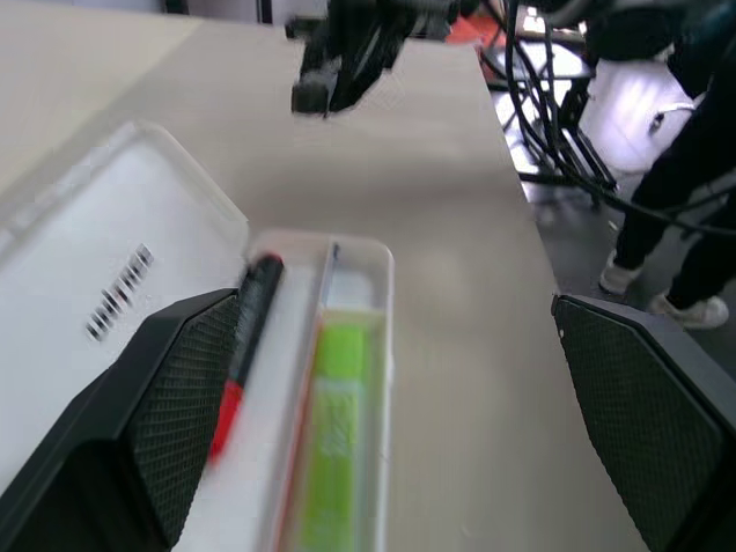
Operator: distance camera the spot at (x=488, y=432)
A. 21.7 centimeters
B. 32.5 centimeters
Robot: A
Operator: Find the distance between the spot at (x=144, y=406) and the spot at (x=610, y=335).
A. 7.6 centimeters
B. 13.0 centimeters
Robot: A
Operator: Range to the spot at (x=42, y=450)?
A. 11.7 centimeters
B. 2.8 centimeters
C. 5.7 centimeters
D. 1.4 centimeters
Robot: C
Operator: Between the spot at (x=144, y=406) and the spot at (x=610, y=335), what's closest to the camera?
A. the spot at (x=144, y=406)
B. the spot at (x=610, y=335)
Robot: A
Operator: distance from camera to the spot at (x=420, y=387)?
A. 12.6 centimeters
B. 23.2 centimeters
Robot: B
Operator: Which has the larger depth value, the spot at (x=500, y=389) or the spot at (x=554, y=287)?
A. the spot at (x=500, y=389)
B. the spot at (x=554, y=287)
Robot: B
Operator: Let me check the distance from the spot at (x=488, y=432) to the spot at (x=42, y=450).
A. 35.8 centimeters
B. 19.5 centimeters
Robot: B
